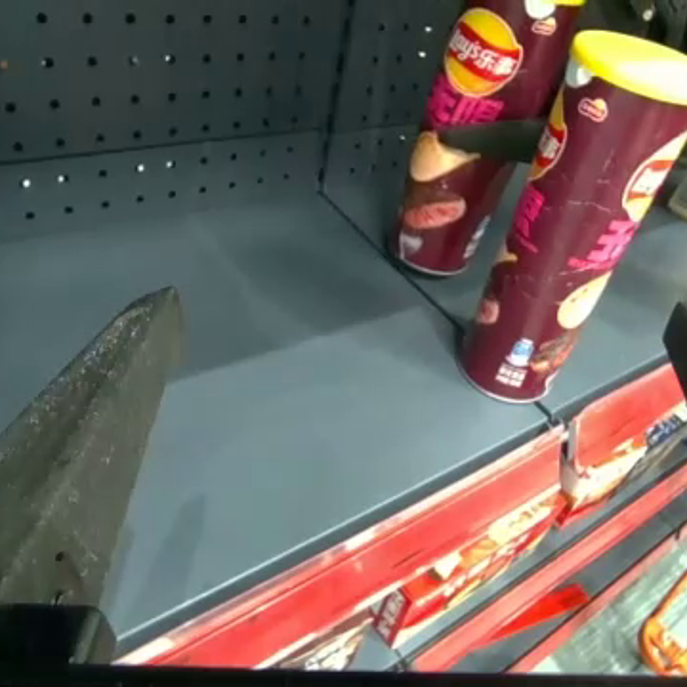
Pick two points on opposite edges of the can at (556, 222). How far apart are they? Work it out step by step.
Real span: about 20.9 cm
Opposite edges: (469, 378), (658, 44)
Apparent span = sqrt((658 - 469)^2 + (378 - 44)^2) = 384 px
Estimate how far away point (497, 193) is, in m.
0.44
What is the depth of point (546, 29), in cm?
35.4
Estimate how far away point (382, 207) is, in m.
0.55
